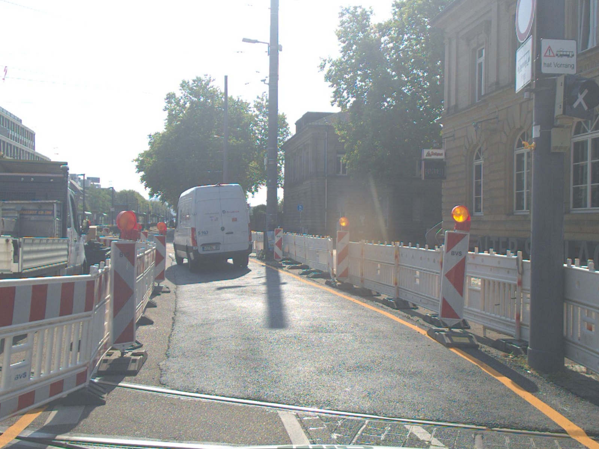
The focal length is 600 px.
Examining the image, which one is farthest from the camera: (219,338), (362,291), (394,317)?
(362,291)

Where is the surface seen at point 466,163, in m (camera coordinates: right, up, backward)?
(6.99, 2.44, -25.40)

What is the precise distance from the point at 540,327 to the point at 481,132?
18.8 metres

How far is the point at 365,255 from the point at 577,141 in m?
8.94

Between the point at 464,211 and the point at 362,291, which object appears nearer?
the point at 362,291

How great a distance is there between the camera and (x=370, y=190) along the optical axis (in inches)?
2170

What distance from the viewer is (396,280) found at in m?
11.3

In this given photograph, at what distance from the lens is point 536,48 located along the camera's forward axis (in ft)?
20.1

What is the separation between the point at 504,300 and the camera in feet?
25.0

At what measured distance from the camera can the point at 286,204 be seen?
222 ft

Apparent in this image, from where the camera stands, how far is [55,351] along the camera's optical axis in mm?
4475

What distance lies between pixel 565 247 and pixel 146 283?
40.6 ft

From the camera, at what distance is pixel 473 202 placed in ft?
83.0

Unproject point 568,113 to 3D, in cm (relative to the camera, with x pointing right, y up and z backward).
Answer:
(792, 313, -1788)

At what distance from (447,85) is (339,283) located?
16300 millimetres

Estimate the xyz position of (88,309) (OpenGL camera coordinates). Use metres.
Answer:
(-1.78, -0.69, -5.07)

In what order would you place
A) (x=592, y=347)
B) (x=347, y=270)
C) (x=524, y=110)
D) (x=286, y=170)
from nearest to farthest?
(x=592, y=347), (x=347, y=270), (x=524, y=110), (x=286, y=170)

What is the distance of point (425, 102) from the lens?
4628cm

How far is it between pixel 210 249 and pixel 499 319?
478 inches

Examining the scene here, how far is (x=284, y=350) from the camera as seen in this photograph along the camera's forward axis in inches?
271

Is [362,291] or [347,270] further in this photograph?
[347,270]

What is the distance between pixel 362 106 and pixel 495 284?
4275 cm

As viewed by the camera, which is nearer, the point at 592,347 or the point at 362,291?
the point at 592,347
